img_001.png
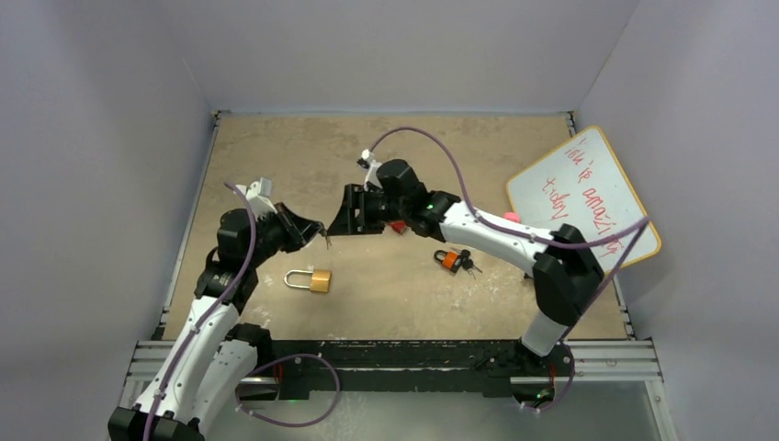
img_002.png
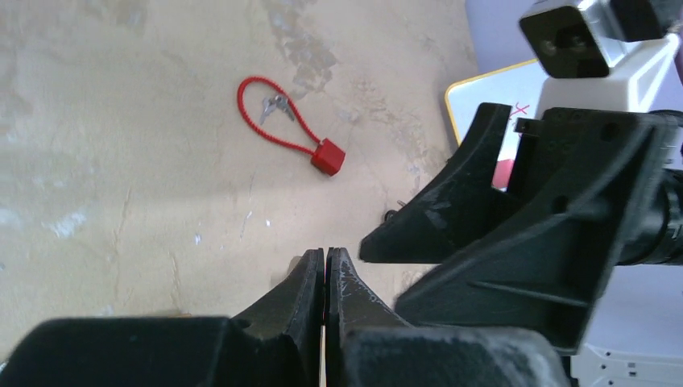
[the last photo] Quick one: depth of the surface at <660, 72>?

15.1 centimetres.

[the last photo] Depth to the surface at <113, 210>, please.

25.2 centimetres.

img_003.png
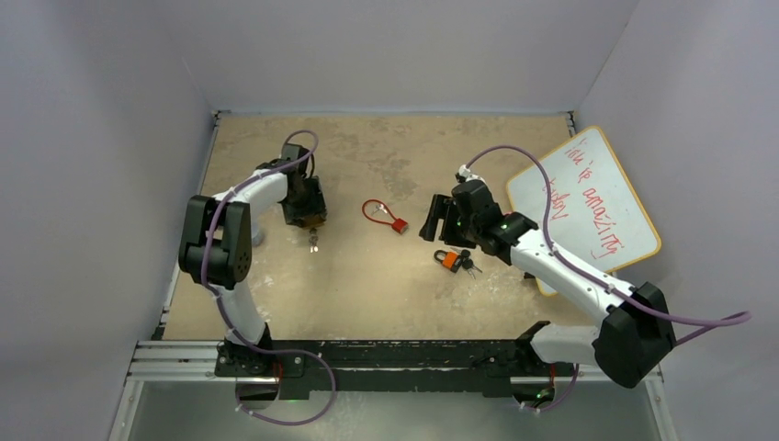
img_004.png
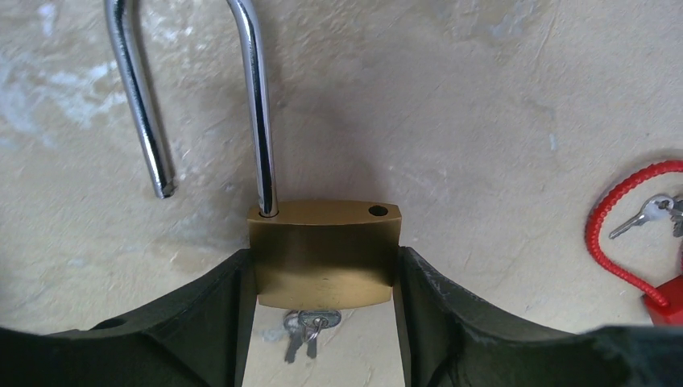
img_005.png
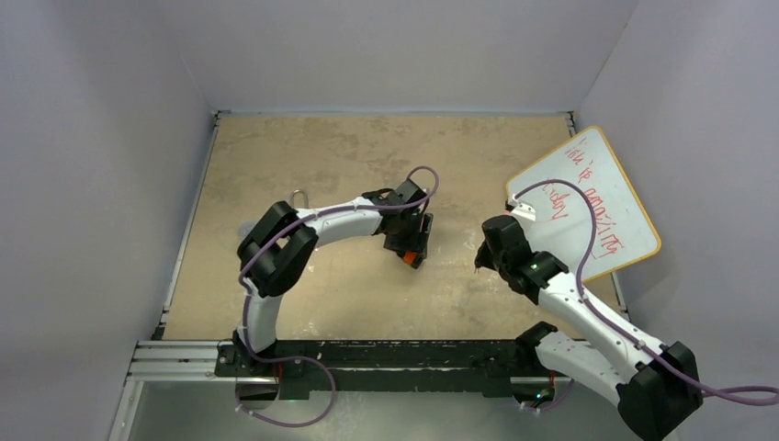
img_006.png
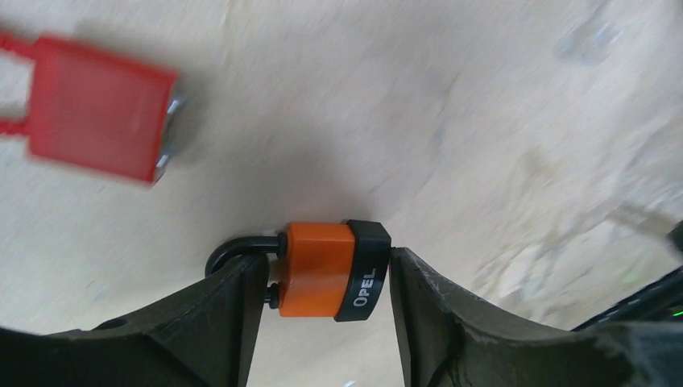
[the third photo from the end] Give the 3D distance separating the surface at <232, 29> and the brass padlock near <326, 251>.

8.1 centimetres.

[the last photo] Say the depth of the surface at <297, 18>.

11.3 centimetres.

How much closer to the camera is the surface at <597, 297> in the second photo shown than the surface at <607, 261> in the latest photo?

12.1 centimetres.

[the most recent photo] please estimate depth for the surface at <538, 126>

17.1 centimetres.

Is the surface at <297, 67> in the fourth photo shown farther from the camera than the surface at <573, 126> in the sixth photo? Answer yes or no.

No.

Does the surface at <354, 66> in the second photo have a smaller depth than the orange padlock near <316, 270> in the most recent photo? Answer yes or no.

No.

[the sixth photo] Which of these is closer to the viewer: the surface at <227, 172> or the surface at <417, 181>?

The surface at <227, 172>.

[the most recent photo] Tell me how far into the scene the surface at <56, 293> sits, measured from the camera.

13.0 centimetres.

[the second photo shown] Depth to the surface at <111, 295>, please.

24.2 centimetres.

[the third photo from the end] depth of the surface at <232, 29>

10.7 centimetres.

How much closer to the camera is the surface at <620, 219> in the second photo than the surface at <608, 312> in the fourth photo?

9.2 centimetres.

